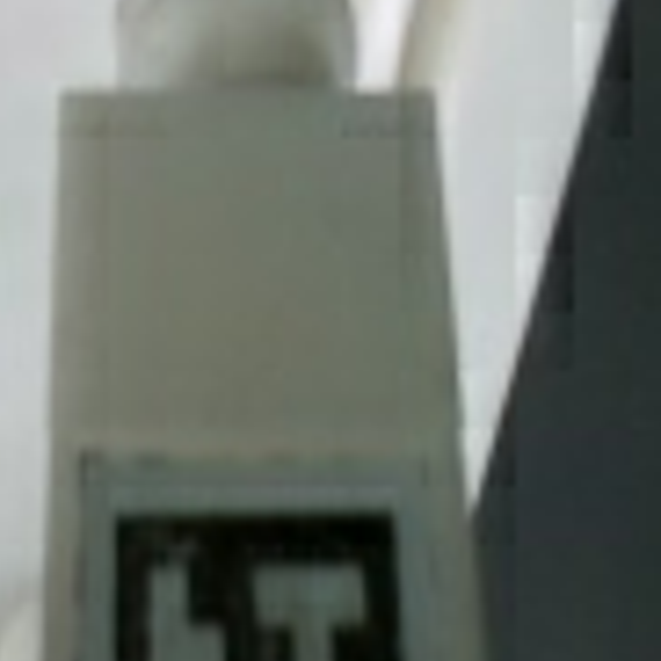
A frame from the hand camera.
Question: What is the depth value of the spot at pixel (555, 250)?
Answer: 21.4 centimetres

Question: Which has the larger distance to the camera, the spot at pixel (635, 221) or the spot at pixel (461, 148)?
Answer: the spot at pixel (635, 221)

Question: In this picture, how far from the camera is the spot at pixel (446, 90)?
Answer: 16.9 centimetres

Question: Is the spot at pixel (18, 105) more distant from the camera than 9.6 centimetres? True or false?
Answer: true

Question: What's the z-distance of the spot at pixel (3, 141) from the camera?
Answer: 18.8 centimetres

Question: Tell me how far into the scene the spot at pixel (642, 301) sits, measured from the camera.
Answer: 22.1 centimetres

